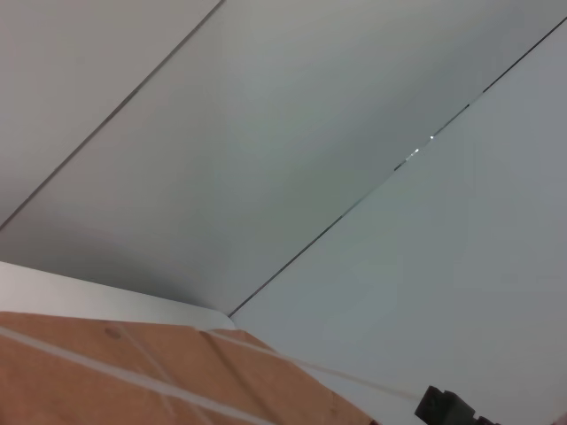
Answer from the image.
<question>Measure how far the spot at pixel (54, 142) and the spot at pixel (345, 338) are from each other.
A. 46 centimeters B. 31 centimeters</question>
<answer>A. 46 centimeters</answer>
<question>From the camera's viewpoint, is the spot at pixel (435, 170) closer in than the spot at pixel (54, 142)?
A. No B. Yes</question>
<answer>A. No</answer>
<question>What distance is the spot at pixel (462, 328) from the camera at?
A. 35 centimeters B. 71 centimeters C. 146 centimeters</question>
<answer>B. 71 centimeters</answer>
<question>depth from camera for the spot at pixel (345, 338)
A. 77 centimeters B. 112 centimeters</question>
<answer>A. 77 centimeters</answer>
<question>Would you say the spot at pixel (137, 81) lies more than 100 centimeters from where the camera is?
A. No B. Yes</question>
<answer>A. No</answer>
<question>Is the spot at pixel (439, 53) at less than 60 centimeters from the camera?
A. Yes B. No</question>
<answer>B. No</answer>
